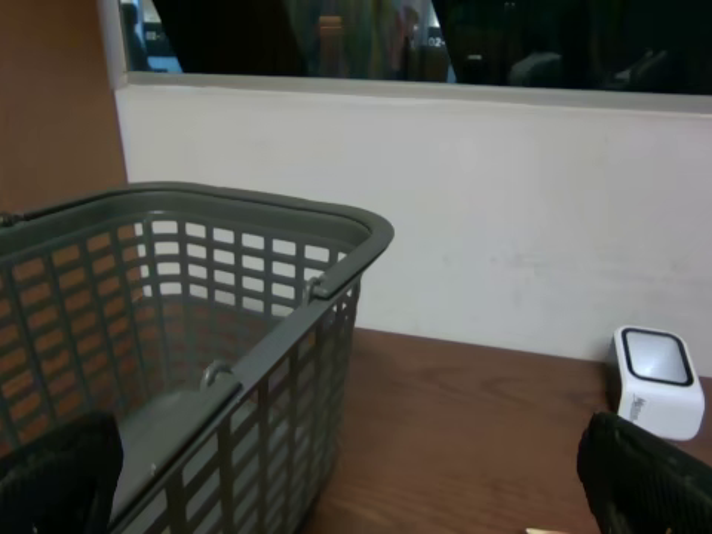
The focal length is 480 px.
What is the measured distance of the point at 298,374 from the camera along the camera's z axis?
30.1 centimetres

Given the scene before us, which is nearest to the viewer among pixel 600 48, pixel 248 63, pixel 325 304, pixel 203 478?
pixel 203 478

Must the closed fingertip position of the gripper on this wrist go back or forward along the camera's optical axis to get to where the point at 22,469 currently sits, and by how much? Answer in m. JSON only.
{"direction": "back", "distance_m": 0.026}

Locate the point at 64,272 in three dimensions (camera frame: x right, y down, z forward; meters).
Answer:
(-0.254, 0.005, 0.412)

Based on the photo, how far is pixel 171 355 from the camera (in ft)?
1.752

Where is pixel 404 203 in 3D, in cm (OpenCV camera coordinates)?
(6.7, -8.9, 68.3)

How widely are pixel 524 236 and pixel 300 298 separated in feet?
1.180

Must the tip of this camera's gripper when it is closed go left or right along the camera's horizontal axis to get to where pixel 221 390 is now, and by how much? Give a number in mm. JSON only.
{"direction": "left", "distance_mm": 53}

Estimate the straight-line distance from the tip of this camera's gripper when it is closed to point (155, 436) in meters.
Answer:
0.105

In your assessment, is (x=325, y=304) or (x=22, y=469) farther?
(x=325, y=304)

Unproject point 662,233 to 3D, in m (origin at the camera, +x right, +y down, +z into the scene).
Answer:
(0.398, -0.043, 0.629)

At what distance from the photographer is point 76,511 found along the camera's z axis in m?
0.083

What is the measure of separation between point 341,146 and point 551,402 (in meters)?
0.440

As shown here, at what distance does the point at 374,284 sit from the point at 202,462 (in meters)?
0.534

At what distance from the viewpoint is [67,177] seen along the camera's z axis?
63.9 cm

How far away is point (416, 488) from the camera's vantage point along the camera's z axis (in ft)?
1.605

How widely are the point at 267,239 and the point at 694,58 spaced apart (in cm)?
56.8

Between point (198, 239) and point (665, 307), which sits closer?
point (198, 239)

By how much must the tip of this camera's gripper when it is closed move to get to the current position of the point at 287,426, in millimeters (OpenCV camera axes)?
(-42, 69, 215)

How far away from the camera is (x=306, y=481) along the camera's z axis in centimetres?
38.6

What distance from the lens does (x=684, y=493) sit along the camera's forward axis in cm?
6.8

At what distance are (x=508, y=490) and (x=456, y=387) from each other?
0.549 feet

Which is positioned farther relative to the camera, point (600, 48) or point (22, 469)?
point (600, 48)

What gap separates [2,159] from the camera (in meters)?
0.545

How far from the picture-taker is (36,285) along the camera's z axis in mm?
391

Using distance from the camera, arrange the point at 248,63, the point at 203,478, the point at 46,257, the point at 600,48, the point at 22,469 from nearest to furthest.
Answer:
the point at 22,469 < the point at 203,478 < the point at 46,257 < the point at 600,48 < the point at 248,63

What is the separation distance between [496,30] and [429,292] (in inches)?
14.43
